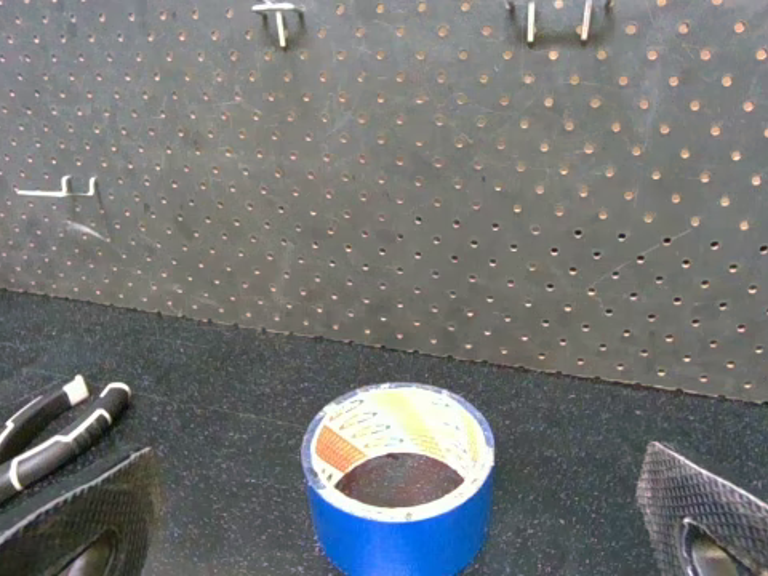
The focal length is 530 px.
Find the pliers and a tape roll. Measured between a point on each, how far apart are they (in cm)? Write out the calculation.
Pliers: pixel (4, 471), depth ≈ 29.2 cm
Tape roll: pixel (394, 431), depth ≈ 30.0 cm
Offset in the image plane ≈ 22.0 cm
Depth offset = 30.0 - 29.2 = 0.8 cm
Straight-line distance = √(offset in the image plane² + depth offset²) = √(22.0² + 0.8²) = 22.0 cm
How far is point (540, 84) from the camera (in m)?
0.303
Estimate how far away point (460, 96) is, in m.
0.319
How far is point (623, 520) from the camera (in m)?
0.271
